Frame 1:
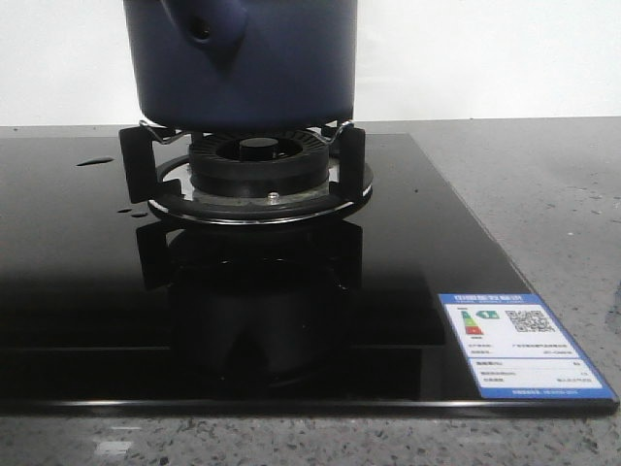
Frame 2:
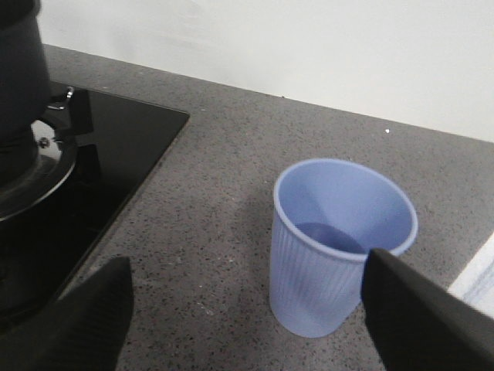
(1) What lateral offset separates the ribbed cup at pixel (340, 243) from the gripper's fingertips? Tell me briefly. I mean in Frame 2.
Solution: 65 millimeters right, roughly.
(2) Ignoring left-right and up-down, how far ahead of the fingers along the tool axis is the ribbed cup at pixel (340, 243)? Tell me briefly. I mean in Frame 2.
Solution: Close to 134 millimeters.
